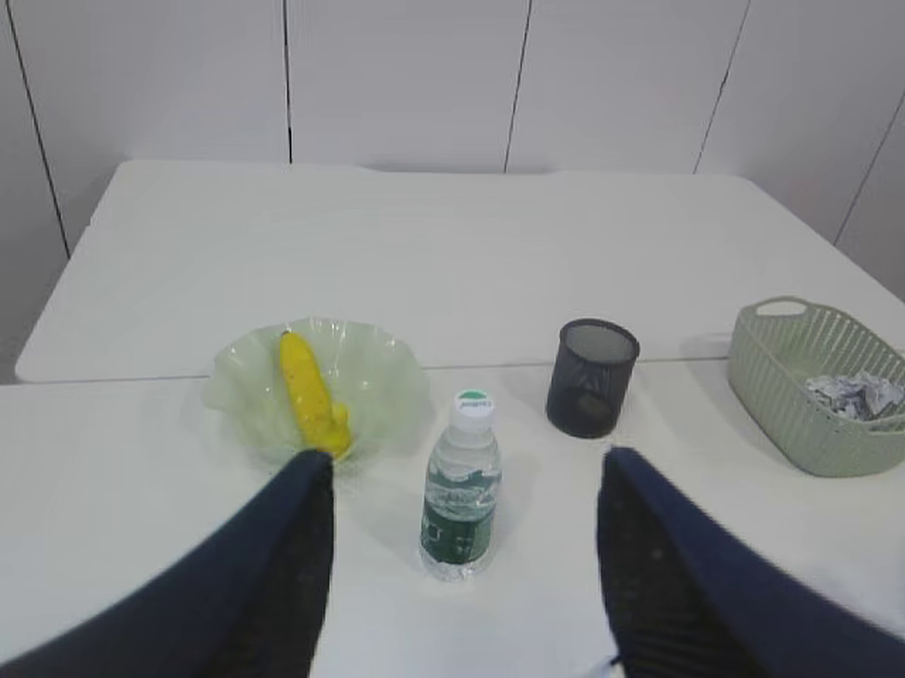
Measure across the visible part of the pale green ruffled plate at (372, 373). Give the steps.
Physical span ≈ 22.0 cm
Edges: (204, 401), (426, 378)
Span in the image = √((426 - 204)² + (401 - 378)²) = 223 px
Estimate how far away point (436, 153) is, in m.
1.313
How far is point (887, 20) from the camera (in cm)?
131.4
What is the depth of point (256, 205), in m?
1.128
